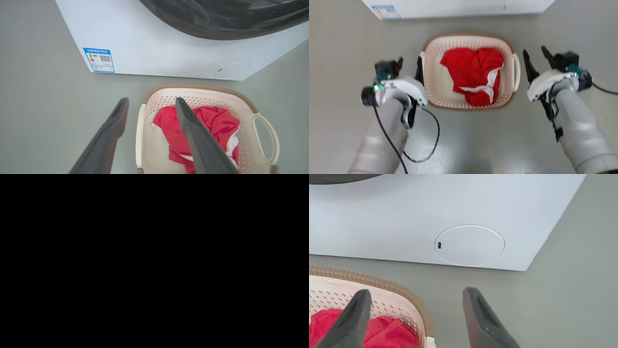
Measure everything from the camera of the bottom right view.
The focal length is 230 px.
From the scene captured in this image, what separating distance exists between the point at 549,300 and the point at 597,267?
117 mm

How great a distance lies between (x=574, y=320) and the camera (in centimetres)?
41.6

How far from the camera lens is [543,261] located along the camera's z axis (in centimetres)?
47.1

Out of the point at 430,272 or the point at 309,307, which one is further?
the point at 430,272

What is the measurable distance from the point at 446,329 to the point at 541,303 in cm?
17.0

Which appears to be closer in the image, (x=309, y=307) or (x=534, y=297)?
(x=309, y=307)

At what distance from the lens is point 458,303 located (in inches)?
16.13

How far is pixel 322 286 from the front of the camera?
291mm

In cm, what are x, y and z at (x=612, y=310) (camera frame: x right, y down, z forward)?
(24.1, 8.3, 43.0)

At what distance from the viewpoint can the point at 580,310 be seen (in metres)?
0.425

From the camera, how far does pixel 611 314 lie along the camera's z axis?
426mm

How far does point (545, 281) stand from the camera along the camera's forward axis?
1.477 feet

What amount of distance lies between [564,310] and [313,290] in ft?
1.330

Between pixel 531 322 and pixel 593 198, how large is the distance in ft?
1.091

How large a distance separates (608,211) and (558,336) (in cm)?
30.5

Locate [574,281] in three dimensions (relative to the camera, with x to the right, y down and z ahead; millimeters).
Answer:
(193, 37, 455)

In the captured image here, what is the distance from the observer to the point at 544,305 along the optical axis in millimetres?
425

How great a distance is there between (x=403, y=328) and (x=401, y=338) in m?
0.012

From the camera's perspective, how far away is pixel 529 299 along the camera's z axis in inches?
16.87

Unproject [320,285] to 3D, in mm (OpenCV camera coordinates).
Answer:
(-201, 33, 290)
